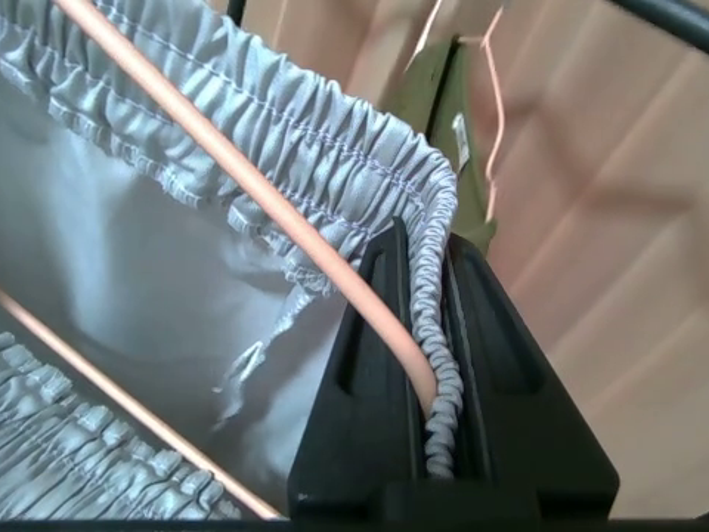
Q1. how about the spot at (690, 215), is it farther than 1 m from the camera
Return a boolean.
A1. false

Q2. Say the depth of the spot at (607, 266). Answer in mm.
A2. roughly 574 mm

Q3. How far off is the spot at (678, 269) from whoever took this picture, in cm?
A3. roughly 52.0 cm

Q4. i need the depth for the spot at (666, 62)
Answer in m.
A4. roughly 0.424 m

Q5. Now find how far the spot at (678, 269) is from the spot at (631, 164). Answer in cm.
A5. roughly 13.8 cm

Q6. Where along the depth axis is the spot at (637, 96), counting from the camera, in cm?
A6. roughly 44.5 cm

